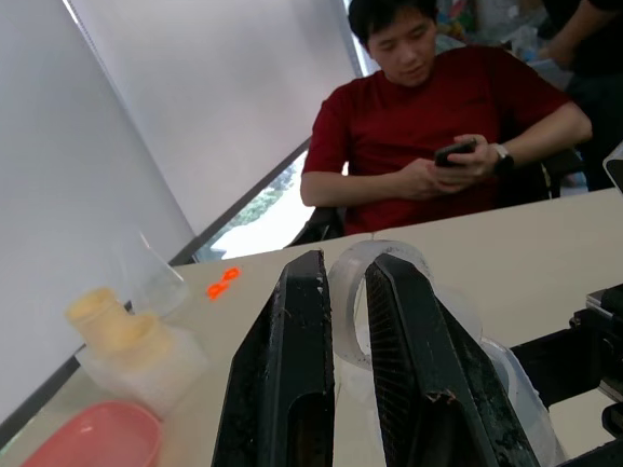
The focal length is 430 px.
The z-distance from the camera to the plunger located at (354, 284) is 10.0 centimeters.
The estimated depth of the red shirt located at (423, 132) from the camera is 95.5 centimeters.
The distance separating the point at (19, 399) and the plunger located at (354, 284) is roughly 71.1 centimeters.
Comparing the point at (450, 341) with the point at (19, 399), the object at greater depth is the point at (19, 399).
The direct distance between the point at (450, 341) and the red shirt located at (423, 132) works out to 94.8 centimeters.
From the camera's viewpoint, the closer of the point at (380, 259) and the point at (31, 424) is the point at (380, 259).
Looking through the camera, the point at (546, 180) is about 88.1 centimeters away.
